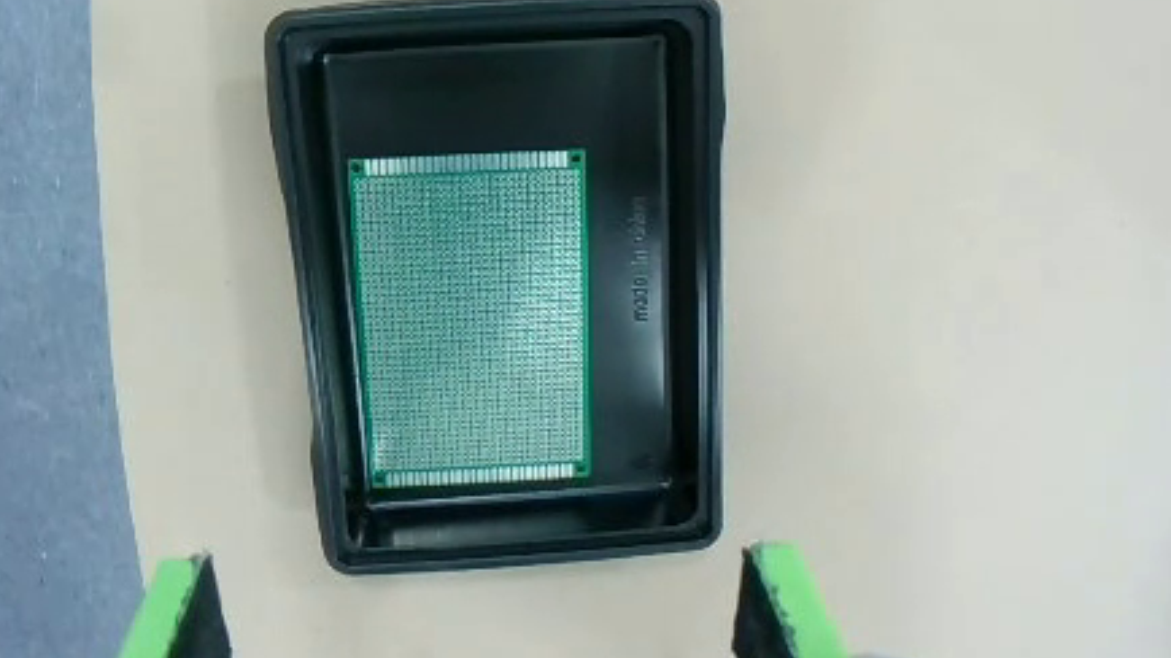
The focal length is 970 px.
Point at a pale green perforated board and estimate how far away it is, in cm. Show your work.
Pixel: (470, 244)
Edges: (466, 156), (477, 483)
Span in the image = √((477 − 466)² + (483 − 156)²) = 327 px
True span ≈ 11.7 cm
Depth = focal length × true span ÷ span in the image = 970 × 11.7 ÷ 327 = 34.7 cm
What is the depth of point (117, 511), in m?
1.282
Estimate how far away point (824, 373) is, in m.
0.346
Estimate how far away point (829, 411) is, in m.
0.349
